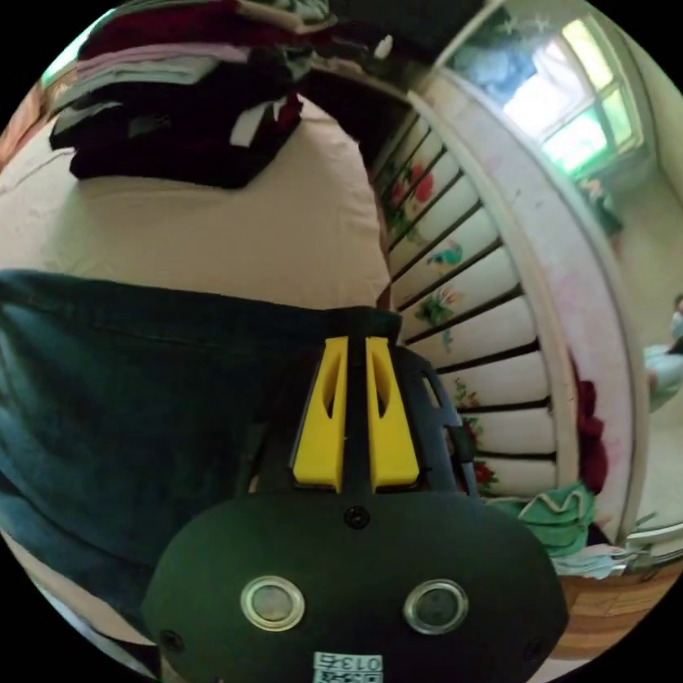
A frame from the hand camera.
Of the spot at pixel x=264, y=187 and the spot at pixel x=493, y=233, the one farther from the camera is the spot at pixel x=493, y=233.
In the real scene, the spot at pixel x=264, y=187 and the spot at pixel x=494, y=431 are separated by 67.9 centimeters, point to point.
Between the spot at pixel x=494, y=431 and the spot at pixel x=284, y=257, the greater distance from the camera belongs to the spot at pixel x=494, y=431.
